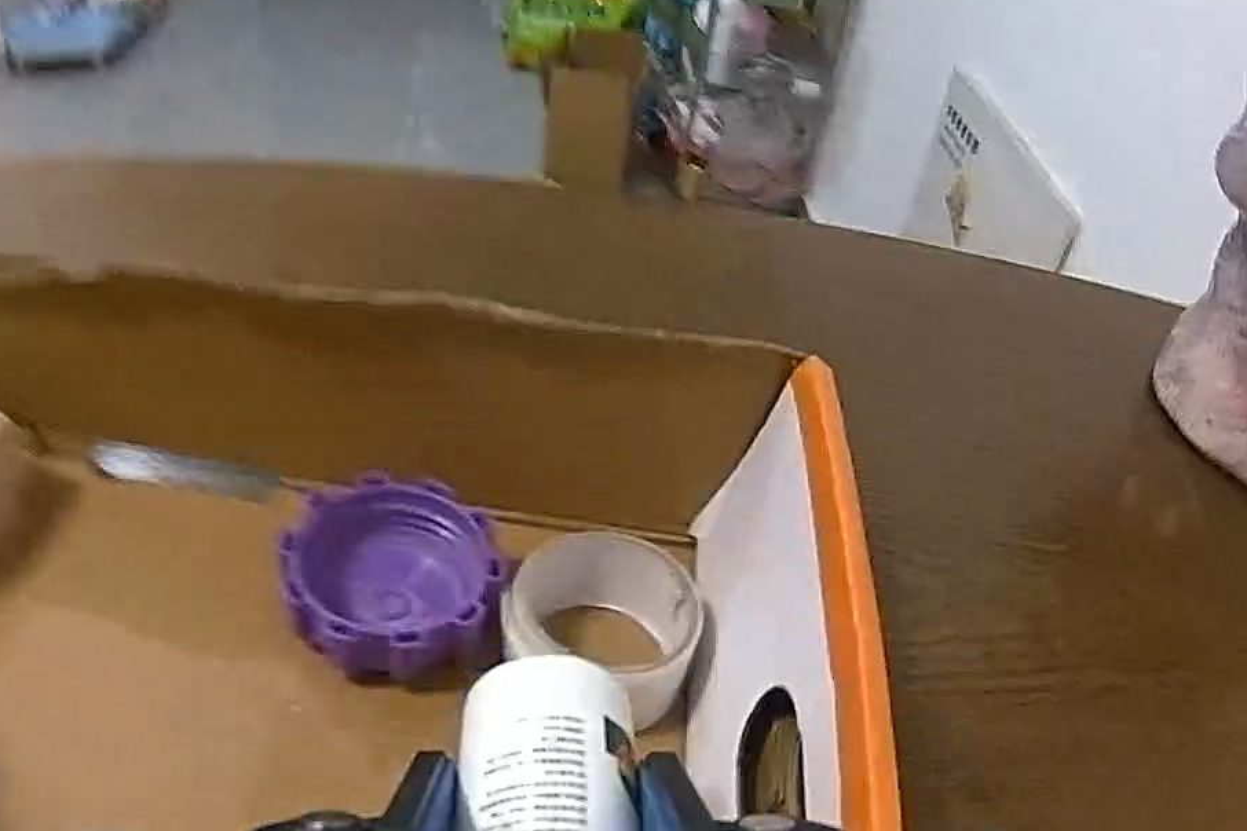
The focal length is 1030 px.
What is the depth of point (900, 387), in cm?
35.5
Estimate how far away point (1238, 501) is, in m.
0.336
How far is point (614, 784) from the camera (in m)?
0.139
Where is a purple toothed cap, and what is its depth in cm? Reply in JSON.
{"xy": [394, 577], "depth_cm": 24.0}
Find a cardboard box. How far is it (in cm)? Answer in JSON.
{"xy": [593, 85], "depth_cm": 180.1}
